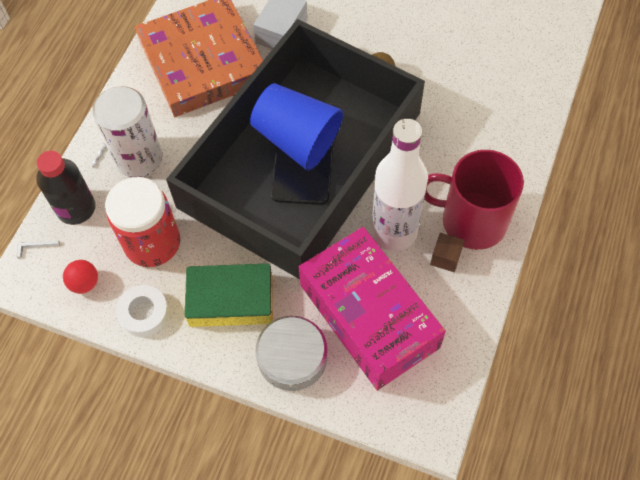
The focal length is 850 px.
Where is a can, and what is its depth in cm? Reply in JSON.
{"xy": [128, 131], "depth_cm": 105.0}
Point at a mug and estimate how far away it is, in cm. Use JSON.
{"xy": [483, 189], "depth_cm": 111.4}
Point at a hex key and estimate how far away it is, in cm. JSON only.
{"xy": [34, 244], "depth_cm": 110.0}
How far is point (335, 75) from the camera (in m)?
1.215
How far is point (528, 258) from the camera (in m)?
2.123
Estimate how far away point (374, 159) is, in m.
1.090
